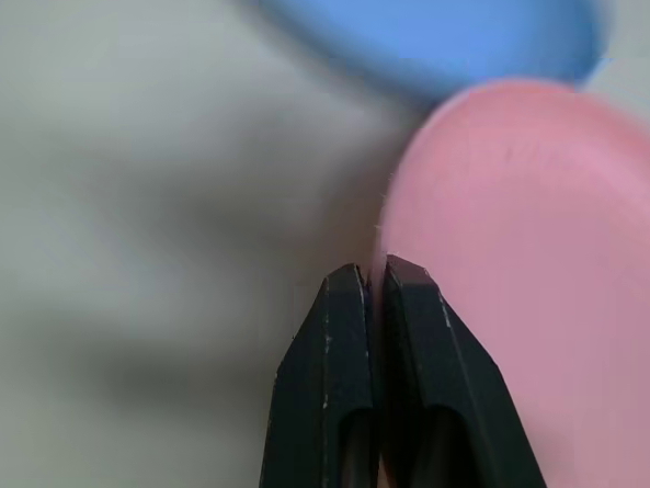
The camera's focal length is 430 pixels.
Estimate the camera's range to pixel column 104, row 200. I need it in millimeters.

124 millimeters, roughly.

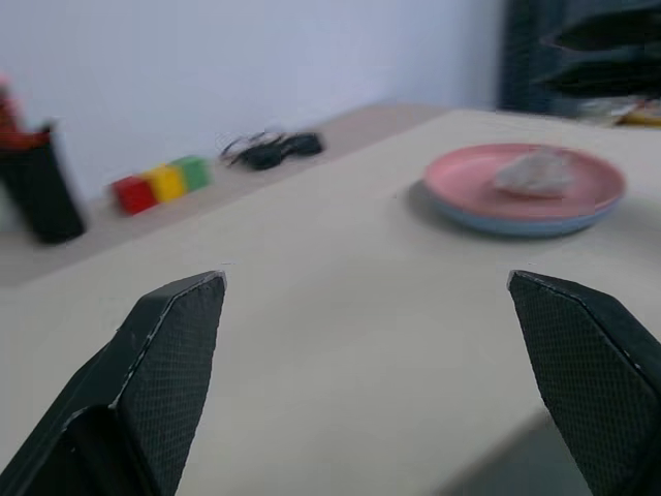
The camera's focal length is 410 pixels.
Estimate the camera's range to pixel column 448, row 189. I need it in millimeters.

447 millimeters, roughly.

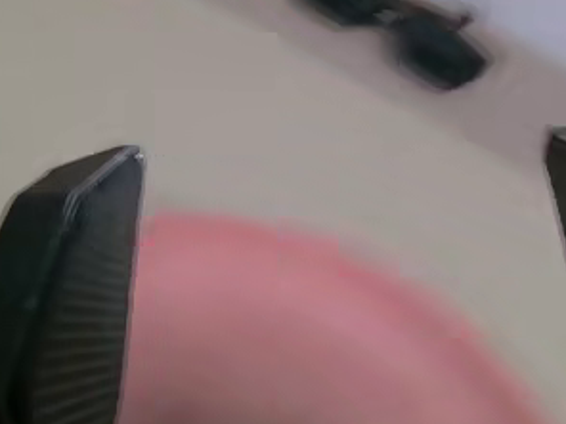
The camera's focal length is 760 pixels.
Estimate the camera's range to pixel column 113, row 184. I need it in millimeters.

86 millimeters, roughly.

